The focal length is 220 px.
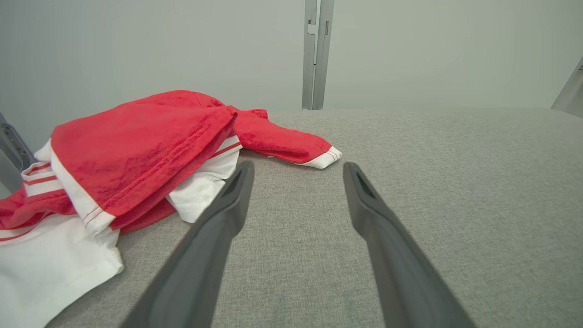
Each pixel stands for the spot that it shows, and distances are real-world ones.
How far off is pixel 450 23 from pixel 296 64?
47.3 centimetres

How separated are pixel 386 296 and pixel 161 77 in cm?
77.9

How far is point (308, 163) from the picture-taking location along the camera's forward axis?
26.6cm

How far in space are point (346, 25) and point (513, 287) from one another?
2.177 feet

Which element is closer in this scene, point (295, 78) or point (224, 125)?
point (224, 125)

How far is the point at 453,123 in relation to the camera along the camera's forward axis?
15.40 inches

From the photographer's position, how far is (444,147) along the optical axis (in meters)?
0.32

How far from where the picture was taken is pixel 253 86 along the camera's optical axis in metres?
0.70

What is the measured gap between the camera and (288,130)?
302 millimetres

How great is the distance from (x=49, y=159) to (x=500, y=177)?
1.571 feet

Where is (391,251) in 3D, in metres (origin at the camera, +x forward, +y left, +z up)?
(0.064, -0.029, -0.027)

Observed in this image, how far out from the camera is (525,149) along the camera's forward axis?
0.32 meters

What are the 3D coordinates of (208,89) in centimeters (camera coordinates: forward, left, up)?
(69.2, 25.6, 21.2)

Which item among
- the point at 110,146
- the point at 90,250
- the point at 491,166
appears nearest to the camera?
the point at 90,250

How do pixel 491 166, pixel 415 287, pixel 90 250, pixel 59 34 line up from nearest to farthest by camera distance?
pixel 415 287
pixel 90 250
pixel 491 166
pixel 59 34

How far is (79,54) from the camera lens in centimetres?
59.6

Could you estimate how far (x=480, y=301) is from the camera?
0.528 feet

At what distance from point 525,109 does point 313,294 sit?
64.2cm

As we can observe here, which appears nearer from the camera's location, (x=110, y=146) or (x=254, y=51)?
(x=110, y=146)

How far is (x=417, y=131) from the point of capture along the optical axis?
0.36 meters

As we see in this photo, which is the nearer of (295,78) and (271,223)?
(271,223)

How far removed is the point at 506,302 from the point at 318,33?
669 millimetres

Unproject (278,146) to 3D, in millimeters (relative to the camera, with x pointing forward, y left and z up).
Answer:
(270, 16, 13)
